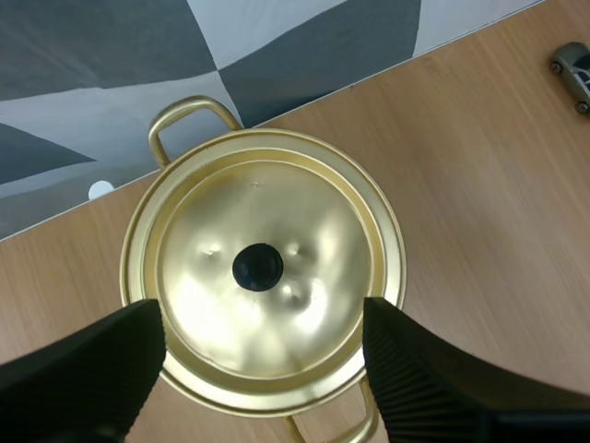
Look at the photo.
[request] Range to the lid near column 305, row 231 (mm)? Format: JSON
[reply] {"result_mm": 221}
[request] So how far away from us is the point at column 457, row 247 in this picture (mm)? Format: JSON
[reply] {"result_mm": 288}
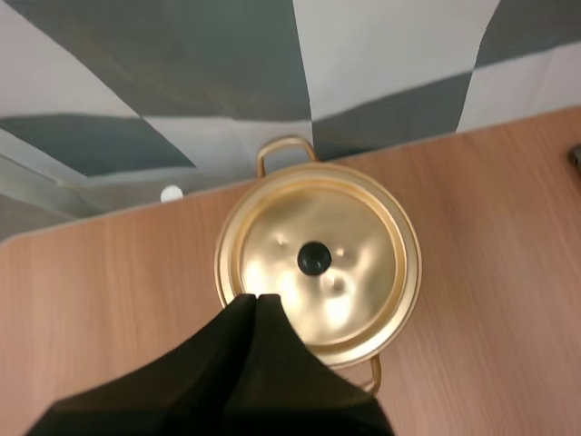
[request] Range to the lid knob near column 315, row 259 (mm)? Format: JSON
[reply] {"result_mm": 270}
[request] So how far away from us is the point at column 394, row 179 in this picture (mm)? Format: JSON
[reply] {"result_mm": 381}
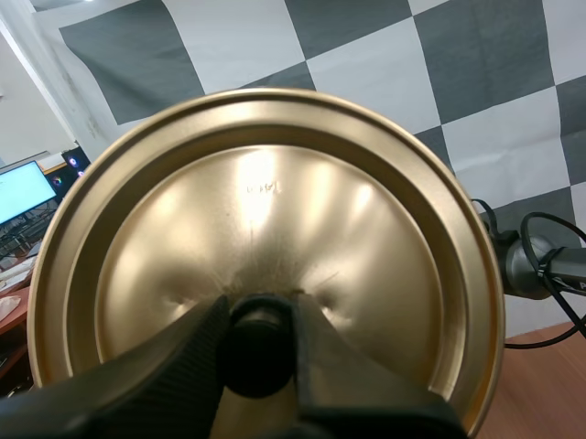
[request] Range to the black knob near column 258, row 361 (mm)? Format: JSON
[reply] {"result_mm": 110}
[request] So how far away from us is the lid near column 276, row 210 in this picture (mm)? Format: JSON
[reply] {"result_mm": 148}
